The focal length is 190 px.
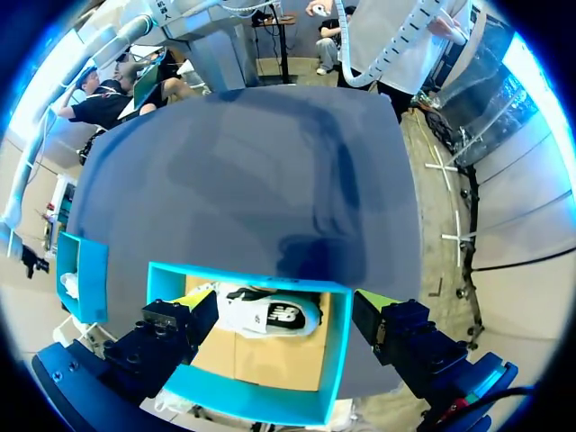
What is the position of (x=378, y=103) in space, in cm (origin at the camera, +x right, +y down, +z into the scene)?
(32.8, -41.8, 52.7)

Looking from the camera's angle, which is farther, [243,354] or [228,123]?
[228,123]

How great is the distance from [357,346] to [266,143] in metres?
0.578

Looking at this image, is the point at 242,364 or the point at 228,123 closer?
the point at 242,364

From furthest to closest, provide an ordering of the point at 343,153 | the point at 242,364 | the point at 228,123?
the point at 228,123
the point at 343,153
the point at 242,364

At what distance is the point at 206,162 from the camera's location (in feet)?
1.662

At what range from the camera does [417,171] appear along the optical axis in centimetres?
124.7

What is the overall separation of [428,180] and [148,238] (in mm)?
1801

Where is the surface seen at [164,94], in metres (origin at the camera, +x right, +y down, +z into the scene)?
(-1.026, -1.059, 1.085)

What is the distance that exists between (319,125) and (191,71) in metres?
1.686

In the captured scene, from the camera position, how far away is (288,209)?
1.477 ft

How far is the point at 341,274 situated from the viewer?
0.402m

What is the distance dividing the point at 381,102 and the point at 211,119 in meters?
0.604

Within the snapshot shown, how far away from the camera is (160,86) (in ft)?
3.352

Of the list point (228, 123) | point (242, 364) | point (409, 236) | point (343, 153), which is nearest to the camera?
point (242, 364)

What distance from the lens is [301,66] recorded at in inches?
66.49

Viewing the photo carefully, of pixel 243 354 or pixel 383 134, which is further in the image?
pixel 383 134

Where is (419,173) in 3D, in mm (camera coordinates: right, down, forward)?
(1088, -383, 1242)

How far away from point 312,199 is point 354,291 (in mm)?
237

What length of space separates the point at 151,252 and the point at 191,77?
1.830m

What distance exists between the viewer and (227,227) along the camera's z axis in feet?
1.478

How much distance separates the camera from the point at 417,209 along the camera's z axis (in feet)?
1.395

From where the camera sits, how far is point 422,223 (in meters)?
1.139
